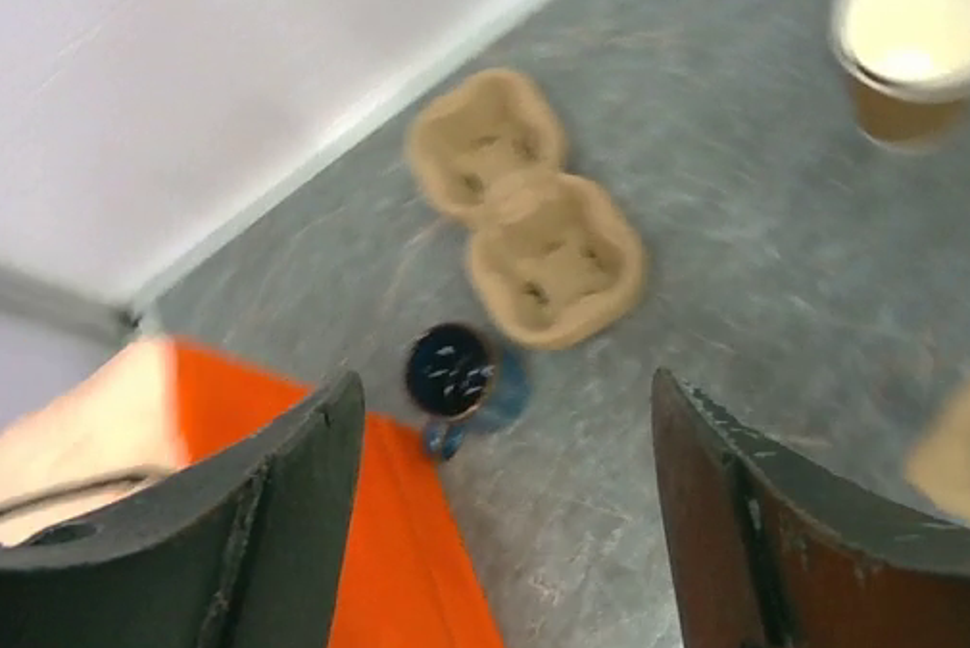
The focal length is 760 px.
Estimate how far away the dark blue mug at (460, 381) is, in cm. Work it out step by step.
True span ≈ 7.4 cm
Opposite edges: (432, 330), (488, 431)
Span in pixels = √((488 − 432)² + (431 − 330)²) = 115 px
Depth = focal length × true span ÷ span in pixels = 760 × 7.4 ÷ 115 = 48.9 cm
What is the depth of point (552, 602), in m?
0.48
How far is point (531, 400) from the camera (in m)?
0.53
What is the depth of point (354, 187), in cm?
64.3
